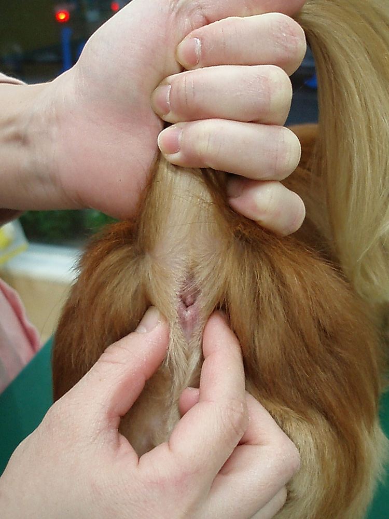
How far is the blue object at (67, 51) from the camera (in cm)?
71.5
